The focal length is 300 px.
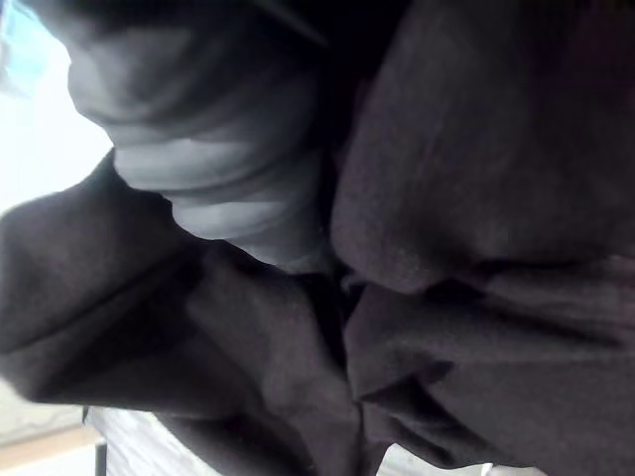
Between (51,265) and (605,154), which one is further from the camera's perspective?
(51,265)

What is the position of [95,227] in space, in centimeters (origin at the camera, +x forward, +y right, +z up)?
(7.4, -5.2, 0.5)

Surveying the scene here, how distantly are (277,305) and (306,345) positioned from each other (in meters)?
0.02

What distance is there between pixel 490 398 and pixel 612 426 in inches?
0.94

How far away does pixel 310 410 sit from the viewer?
111mm

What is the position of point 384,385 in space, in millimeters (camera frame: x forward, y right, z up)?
(88, 22, -40)

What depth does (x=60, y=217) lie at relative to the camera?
74 millimetres

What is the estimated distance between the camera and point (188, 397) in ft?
0.32

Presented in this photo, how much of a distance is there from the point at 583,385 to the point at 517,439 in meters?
0.02

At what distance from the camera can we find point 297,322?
0.312 ft

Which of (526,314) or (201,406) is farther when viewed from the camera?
(201,406)

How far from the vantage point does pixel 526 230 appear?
2.45 inches

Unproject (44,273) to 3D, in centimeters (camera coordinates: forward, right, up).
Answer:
(7.6, -6.7, -0.6)

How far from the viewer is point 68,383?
0.09 metres

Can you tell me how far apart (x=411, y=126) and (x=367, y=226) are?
2.4 centimetres

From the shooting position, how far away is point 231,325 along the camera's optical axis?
0.10 m

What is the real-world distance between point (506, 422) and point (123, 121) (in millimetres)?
108

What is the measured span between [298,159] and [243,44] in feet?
0.08

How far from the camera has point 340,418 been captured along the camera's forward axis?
0.11 m

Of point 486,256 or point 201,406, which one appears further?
point 201,406

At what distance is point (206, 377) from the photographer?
100mm
